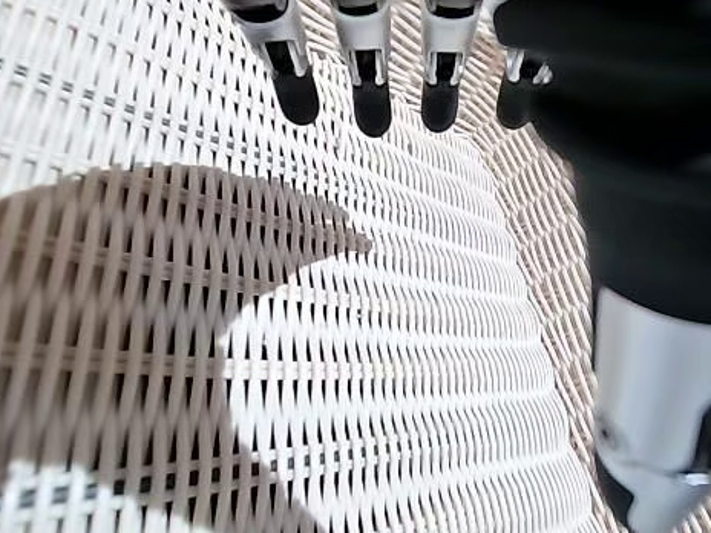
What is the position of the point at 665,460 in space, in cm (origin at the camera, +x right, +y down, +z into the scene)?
(4.7, 2.9, 7.1)

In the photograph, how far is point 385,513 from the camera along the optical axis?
0.559ft

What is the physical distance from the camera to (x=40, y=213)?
0.451 feet

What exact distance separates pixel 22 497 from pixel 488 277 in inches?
8.87

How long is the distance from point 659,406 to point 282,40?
114mm

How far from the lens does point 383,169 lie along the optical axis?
252mm

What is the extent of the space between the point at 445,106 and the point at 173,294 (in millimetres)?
106

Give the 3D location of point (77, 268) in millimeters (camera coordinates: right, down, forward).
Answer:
(-77, 1, 138)

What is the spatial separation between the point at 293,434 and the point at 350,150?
0.140 metres

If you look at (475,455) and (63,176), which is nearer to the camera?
(63,176)

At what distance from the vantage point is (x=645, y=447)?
2.84 inches

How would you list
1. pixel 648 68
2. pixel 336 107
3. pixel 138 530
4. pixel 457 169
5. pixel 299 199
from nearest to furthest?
1. pixel 648 68
2. pixel 138 530
3. pixel 299 199
4. pixel 336 107
5. pixel 457 169

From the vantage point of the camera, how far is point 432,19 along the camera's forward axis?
11.9 cm

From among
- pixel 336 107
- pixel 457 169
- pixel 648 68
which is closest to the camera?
pixel 648 68

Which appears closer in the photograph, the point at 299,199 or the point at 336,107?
the point at 299,199

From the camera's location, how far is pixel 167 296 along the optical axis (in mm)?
151

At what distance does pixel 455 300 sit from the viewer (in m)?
0.246

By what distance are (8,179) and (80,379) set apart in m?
0.058

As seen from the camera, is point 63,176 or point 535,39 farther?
point 63,176

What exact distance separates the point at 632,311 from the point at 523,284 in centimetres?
24.4

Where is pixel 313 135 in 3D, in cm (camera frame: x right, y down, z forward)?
(-2.0, -6.2, 22.7)

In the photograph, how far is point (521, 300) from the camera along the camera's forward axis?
0.941 feet

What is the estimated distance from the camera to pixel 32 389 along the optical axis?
0.121 metres
